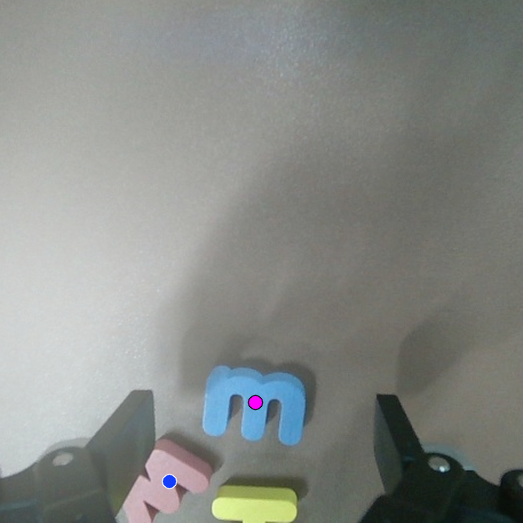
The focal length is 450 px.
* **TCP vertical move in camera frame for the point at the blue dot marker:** down
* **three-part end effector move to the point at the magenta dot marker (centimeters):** left: 0, up: 1 and back: 1
